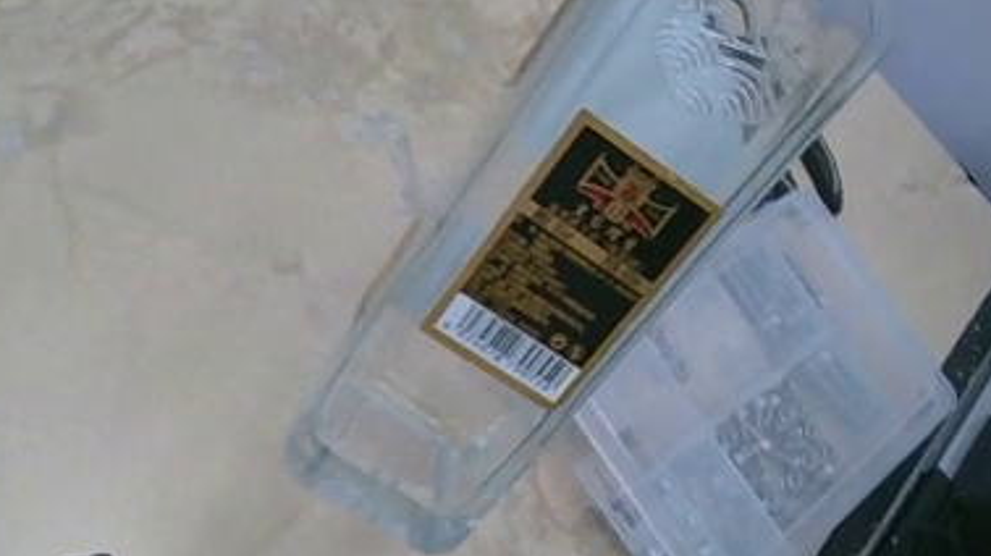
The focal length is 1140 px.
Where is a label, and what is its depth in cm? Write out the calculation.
Location: (606, 221)
Edge pixels: (491, 374), (651, 160)
Size in pixels = √((651 − 491)² + (374 − 160)²) = 267 px
Real size ≈ 7.0 cm
Distance from the camera = focal length × real size / size in pixels = 1140 × 7.0 / 267 = 29.9 cm
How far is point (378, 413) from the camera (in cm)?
31.5
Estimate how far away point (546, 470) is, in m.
0.48
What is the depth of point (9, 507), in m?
0.38
